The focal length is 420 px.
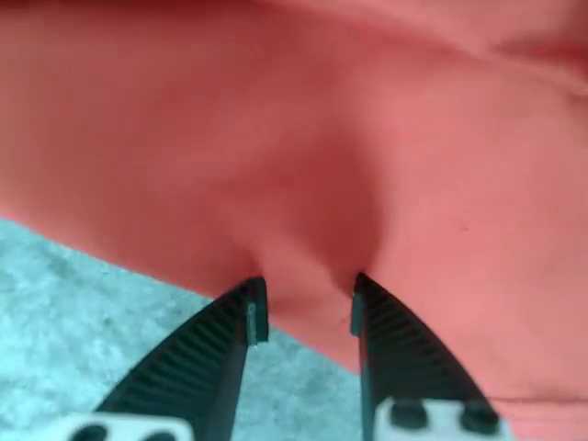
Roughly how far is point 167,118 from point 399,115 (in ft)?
0.189

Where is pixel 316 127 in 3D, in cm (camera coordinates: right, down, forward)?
(0.8, -2.3, 10.6)

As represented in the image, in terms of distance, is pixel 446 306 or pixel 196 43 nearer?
pixel 196 43

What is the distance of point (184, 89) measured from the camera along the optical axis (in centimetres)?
10.1

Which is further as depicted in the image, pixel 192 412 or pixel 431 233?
pixel 431 233

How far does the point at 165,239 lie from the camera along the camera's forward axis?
0.125m

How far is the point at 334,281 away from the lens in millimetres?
130

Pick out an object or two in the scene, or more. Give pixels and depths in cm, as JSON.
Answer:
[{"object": "red shirt", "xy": [386, 139], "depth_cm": 10.7}]

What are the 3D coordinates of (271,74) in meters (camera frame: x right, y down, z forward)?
(-0.003, -0.034, 0.101)

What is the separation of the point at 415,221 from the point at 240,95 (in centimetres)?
6.0

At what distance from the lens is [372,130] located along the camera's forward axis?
0.106 meters

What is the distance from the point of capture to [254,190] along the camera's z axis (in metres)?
0.117

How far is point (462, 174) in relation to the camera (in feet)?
0.364

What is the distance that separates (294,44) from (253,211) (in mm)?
46

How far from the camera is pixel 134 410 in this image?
0.082m

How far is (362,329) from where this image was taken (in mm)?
105

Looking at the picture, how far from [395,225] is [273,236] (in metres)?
0.036
